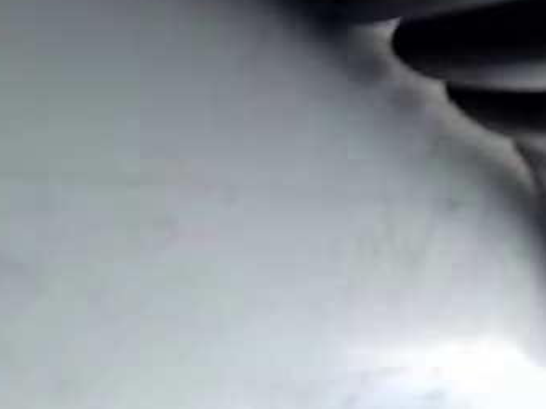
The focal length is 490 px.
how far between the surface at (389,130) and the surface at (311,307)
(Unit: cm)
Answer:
Roughly 2.9 centimetres.
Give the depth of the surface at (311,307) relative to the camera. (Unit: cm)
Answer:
Roughly 7.1 centimetres.
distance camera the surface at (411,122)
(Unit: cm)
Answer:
About 8.0 centimetres from the camera.
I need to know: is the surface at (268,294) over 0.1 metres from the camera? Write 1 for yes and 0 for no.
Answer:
0
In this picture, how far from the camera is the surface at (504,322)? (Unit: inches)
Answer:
Approximately 3.7 inches.
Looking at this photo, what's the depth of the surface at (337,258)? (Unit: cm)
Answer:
The camera is 7.2 centimetres from the surface at (337,258).
